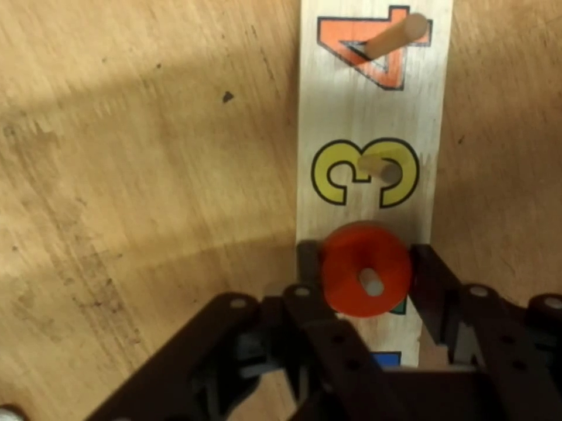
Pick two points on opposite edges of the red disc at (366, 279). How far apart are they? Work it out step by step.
Actual span ≈ 3.7 cm
Edges: (366, 221), (366, 317)
Span in the image = 317 - 221 = 96 px
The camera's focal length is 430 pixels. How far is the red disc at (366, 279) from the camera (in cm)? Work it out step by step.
Depth = focal length × actual span / span in the image = 430 × 3.7 / 96 = 16.6 cm
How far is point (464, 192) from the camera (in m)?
0.179
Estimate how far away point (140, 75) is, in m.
0.163
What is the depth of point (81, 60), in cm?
16.0
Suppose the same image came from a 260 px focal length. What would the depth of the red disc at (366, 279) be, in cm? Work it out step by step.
Depth = focal length × actual span / span in the image = 260 × 3.7 / 96 = 10.0 cm
